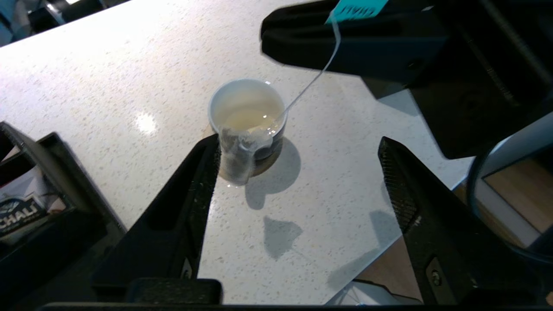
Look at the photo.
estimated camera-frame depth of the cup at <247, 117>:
366 mm
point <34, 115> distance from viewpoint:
401 mm
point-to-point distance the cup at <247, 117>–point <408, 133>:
248 mm
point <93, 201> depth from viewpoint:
352 mm
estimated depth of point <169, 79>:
445 mm
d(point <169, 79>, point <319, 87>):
241 mm
